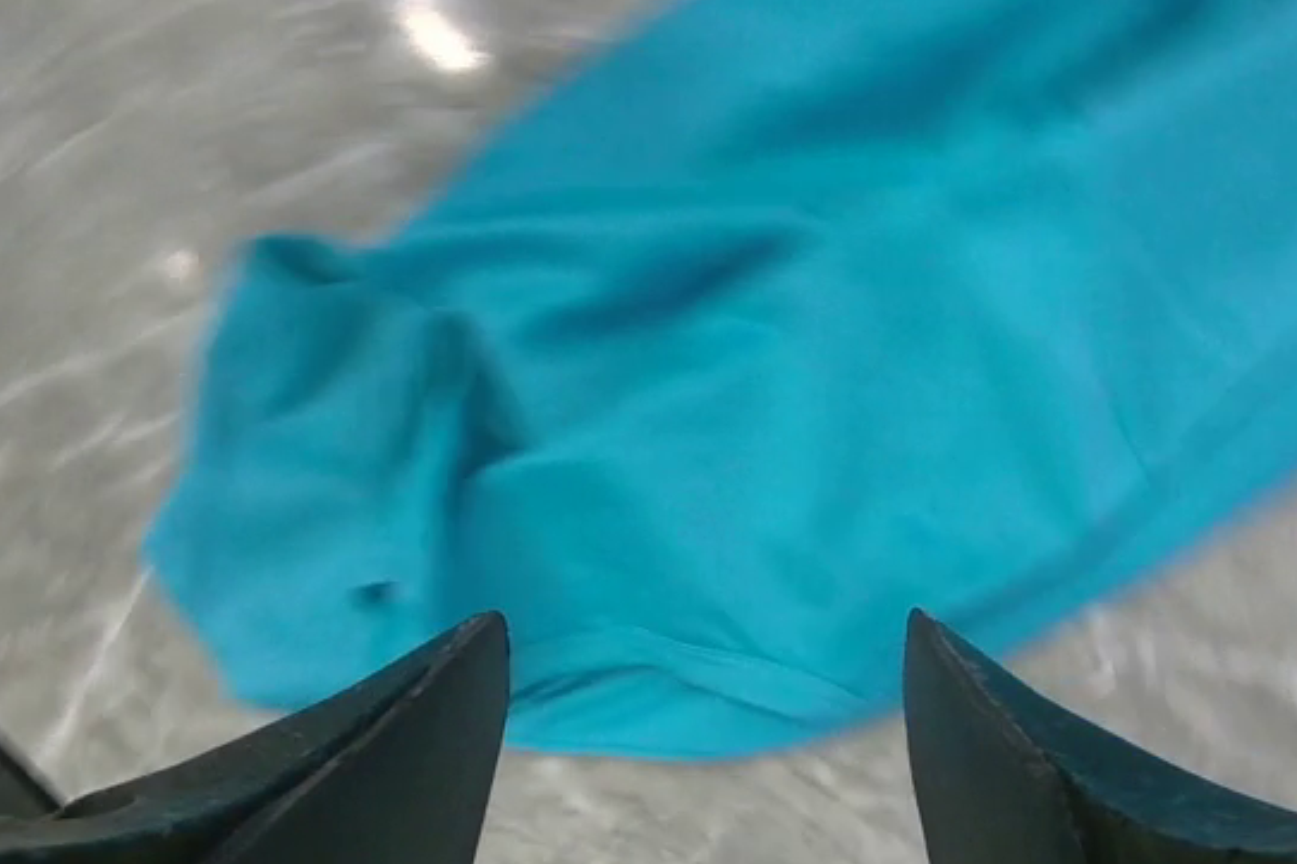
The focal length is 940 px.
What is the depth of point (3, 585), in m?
0.32
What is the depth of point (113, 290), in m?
0.32
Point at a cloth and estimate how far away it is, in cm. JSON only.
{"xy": [936, 281], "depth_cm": 27.3}
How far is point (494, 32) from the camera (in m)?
0.31
